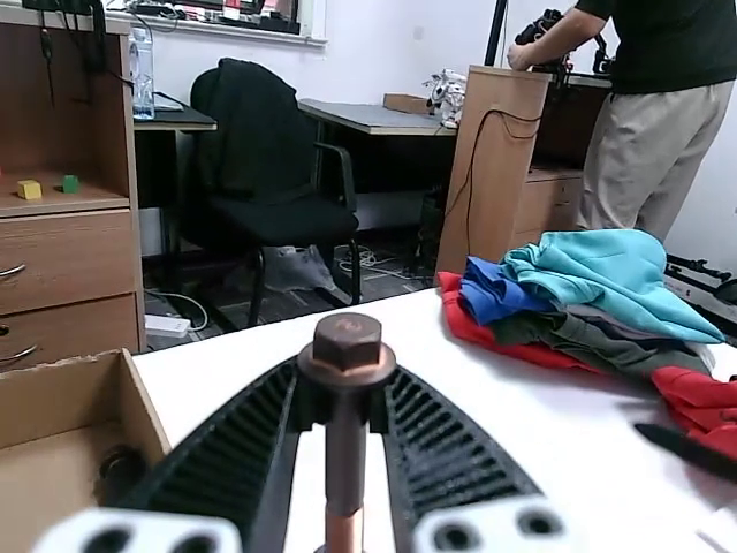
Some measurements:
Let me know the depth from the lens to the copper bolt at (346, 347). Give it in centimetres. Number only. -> 11.7
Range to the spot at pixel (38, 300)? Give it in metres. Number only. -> 1.074
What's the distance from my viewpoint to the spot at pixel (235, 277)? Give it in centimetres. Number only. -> 234.2
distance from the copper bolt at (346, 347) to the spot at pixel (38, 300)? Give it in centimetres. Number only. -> 117.3
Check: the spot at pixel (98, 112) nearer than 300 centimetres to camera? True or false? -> True.
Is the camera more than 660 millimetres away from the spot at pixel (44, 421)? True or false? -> False.
